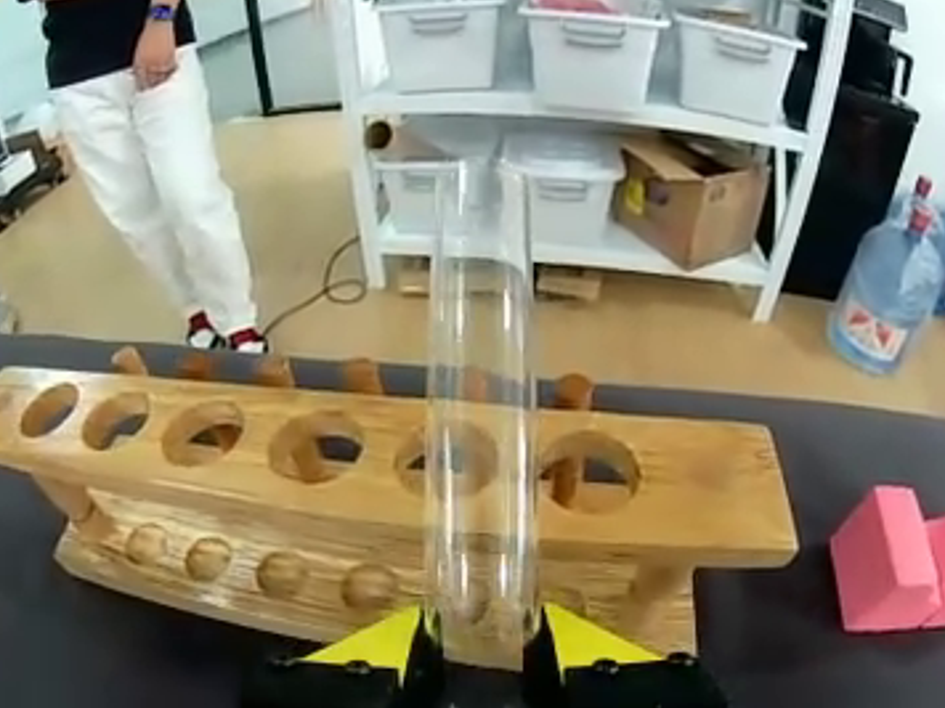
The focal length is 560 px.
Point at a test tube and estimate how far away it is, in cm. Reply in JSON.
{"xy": [484, 605], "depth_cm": 9.9}
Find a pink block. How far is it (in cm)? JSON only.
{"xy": [885, 566], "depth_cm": 15.1}
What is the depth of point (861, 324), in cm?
131.4
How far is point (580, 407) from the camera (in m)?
0.15
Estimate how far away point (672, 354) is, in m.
1.42
